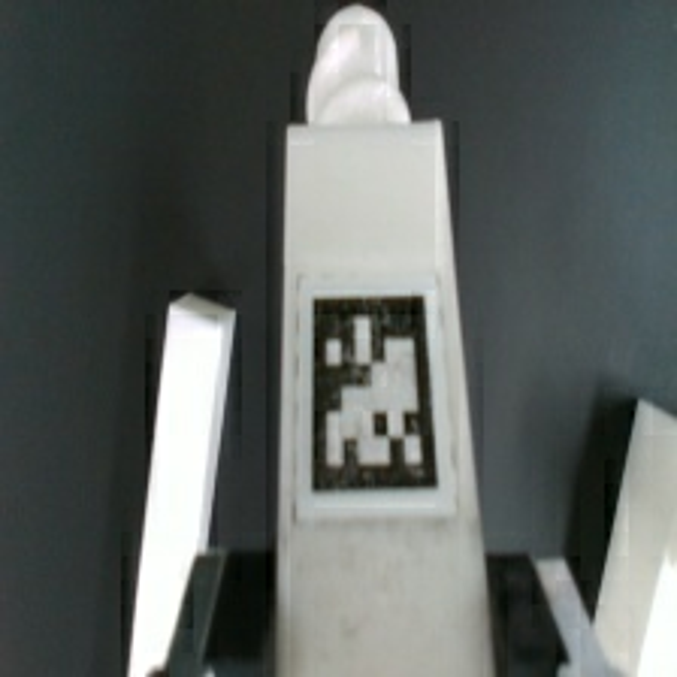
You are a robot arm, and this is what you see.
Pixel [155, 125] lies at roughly 20.8 centimetres from the camera.
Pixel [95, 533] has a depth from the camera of 21.8 centimetres.
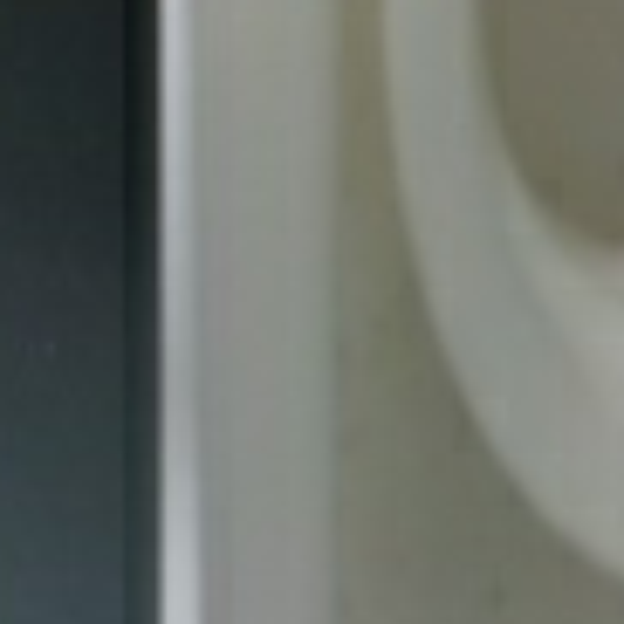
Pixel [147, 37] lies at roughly 11.7 centimetres from the camera.
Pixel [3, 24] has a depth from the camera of 12.0 centimetres.
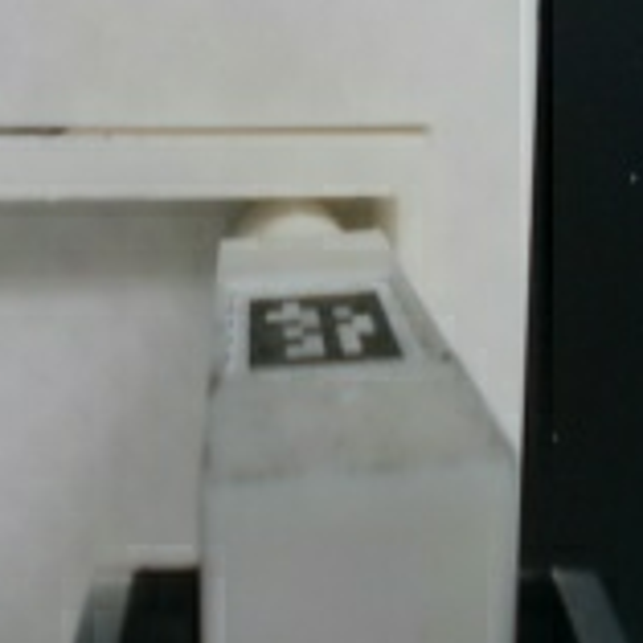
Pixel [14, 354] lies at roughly 15.0 centimetres from the camera.
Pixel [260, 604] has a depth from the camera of 6.2 centimetres.
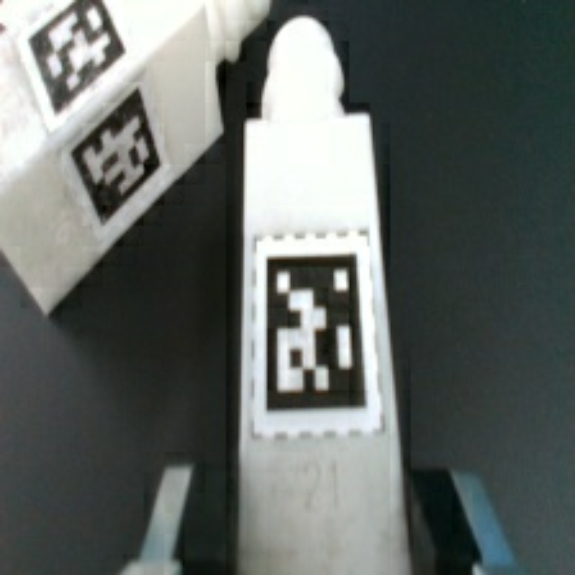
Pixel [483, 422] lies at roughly 11.0 centimetres from the camera.
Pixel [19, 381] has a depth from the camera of 11.5 centimetres.
